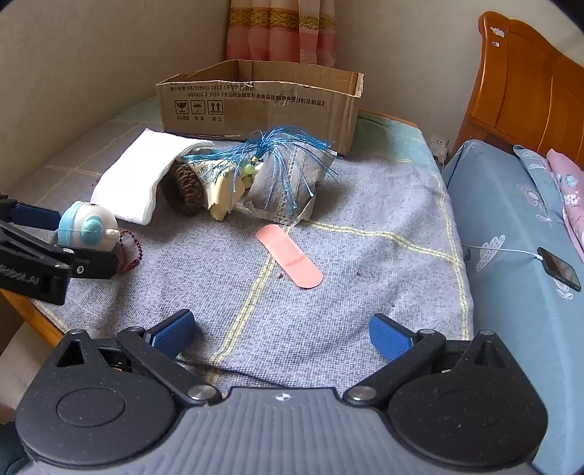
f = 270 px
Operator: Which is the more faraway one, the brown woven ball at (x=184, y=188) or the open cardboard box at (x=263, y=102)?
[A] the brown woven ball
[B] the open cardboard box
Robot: [B]
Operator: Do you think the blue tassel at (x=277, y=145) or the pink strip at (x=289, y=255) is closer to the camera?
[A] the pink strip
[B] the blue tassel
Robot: [A]
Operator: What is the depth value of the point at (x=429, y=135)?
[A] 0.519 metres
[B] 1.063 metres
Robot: [B]
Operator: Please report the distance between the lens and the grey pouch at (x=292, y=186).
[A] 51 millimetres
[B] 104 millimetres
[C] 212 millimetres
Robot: [C]
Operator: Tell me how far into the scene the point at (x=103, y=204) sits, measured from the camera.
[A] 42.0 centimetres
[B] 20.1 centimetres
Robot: [B]
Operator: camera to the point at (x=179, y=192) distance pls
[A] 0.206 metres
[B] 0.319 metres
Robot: [A]
